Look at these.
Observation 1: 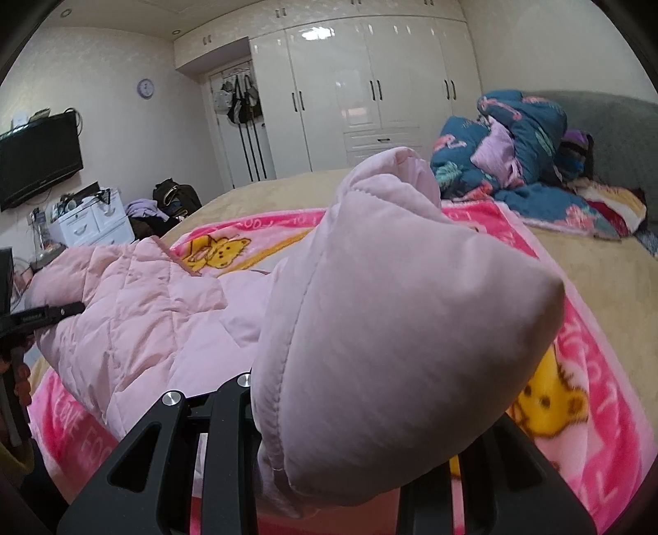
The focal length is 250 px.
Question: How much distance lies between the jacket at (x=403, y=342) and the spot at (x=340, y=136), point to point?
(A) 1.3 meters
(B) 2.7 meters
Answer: B

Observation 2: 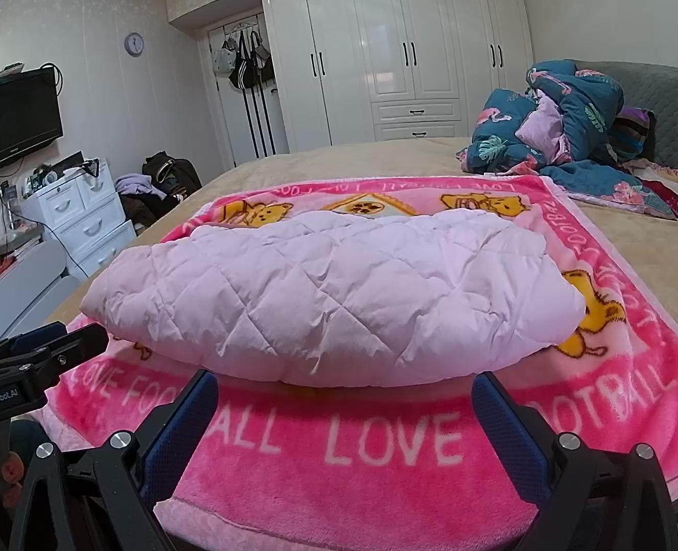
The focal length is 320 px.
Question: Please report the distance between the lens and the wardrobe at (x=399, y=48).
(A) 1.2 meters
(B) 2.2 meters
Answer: B

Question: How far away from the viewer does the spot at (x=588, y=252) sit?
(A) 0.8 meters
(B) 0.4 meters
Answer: B

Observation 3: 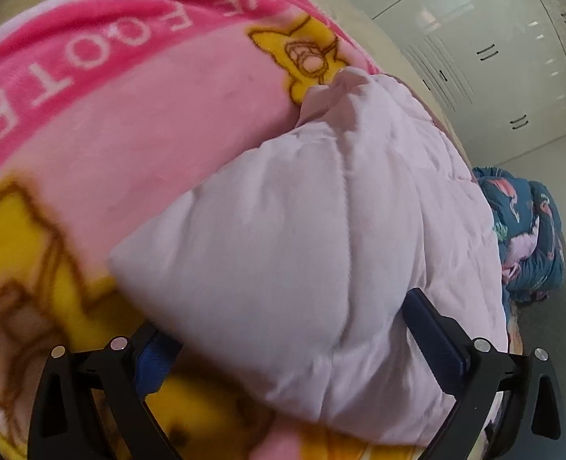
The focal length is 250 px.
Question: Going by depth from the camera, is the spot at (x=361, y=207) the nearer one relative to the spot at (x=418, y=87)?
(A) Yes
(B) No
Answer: A

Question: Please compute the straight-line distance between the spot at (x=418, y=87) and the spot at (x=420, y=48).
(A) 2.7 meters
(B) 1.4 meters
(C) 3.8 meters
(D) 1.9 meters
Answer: B

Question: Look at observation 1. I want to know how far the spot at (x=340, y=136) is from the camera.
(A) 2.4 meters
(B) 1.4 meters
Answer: A

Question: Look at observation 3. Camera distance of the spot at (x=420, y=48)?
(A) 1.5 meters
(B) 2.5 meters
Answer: A

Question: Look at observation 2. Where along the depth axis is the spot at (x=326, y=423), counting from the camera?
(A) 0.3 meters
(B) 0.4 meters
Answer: A

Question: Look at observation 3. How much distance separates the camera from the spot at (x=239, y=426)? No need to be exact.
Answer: 0.1 meters.

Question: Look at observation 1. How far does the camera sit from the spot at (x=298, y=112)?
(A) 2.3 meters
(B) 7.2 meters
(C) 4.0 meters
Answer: A

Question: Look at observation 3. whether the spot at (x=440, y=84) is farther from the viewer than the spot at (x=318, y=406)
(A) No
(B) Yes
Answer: B

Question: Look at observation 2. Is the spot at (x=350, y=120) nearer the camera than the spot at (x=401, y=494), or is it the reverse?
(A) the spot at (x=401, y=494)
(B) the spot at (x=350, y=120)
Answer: A

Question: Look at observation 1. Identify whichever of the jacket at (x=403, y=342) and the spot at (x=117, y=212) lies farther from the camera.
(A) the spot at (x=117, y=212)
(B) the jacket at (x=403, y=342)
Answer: A

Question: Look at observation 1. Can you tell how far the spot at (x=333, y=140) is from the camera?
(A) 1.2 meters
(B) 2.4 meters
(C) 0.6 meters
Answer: B

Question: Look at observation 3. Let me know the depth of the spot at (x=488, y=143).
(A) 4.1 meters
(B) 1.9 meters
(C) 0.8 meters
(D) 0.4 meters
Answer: B

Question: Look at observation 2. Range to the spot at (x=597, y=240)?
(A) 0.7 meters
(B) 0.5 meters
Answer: B

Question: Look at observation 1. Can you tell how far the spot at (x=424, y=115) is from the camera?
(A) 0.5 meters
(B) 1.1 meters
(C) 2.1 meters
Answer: C

